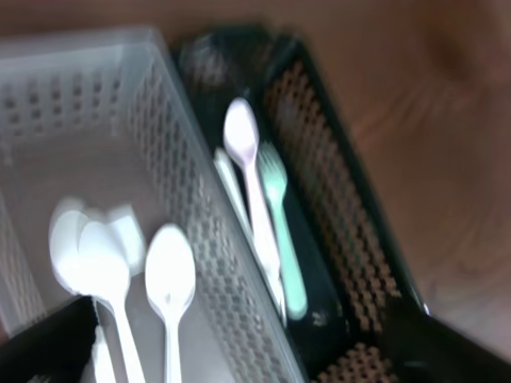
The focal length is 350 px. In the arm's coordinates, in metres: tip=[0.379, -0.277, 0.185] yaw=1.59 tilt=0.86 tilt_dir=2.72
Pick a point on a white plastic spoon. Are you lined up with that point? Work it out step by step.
White plastic spoon: pixel (168, 271)
Spot straight below the gripper: (123, 303)
Gap right in the image: about 0.029 m
Gap up in the image: about 0.023 m
Image right, in the arm's axes = (cos(yaw), sin(yaw)) = (cos(1.59), sin(1.59)) = (-0.019, 1.000)
Image up, in the arm's axes = (-sin(yaw), cos(yaw)) = (-1.000, -0.019)
Move = gap right * image right + gap up * image up = 0.029 * (-0.019, 1.000) + 0.023 * (-1.000, -0.019) = (-0.024, 0.029) m
New position = tip + move = (0.379, -0.277) + (-0.024, 0.029) = (0.355, -0.248) m
Length of the move = sqrt((-0.024)^2 + 0.029^2) = 0.038 m
Lined up (within 0.02 m)? 0.038 >= 0.02, so no
